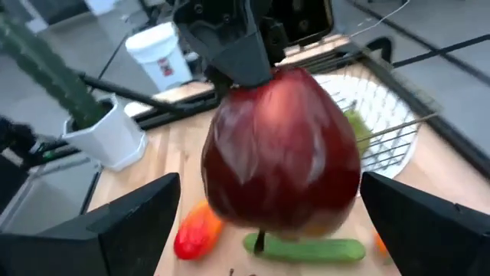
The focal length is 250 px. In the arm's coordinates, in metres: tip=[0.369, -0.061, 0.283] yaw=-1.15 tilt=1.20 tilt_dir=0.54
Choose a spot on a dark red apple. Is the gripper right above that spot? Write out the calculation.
Dark red apple: at (281, 164)
Where the gripper would land: (269, 181)
Error right in the image ≈ 0.007 m
Error up in the image ≈ -0.001 m
Image right, in the arm's axes = (cos(yaw), sin(yaw)) = (cos(-1.15), sin(-1.15)) = (0.408, -0.913)
Image up, in the arm's axes = (-sin(yaw), cos(yaw)) = (0.913, 0.408)
Move = error right * image right + error up * image up = 0.007 * (0.408, -0.913) + (-0.001) * (0.913, 0.408) = (0.002, -0.007) m
Target = tip + move = (0.369, -0.061) + (0.002, -0.007) = (0.371, -0.068) m
Distance to move = sqrt(0.002^2 + (-0.007)^2) = 0.007 m
Lined up (within 0.02 m)? 0.007 < 0.02, so yes
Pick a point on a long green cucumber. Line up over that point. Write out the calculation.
Long green cucumber: at (341, 250)
Where the gripper would land: (269, 181)
Error right in the image ≈ 0.042 m
Error up in the image ≈ 0.071 m, after correcting for the viewing angle (in raw pixels, the point is below the landing spot)
Image right, in the arm's axes = (cos(yaw), sin(yaw)) = (cos(-1.15), sin(-1.15)) = (0.408, -0.913)
Image up, in the arm's axes = (-sin(yaw), cos(yaw)) = (0.913, 0.408)
Move = error right * image right + error up * image up = 0.042 * (0.408, -0.913) + 0.071 * (0.913, 0.408) = (0.082, -0.009) m
Target = tip + move = (0.369, -0.061) + (0.082, -0.009) = (0.451, -0.070) m
Distance to move = sqrt(0.082^2 + (-0.009)^2) = 0.082 m
Lined up before moving (within 0.02 m)? 0.082 >= 0.02, so no
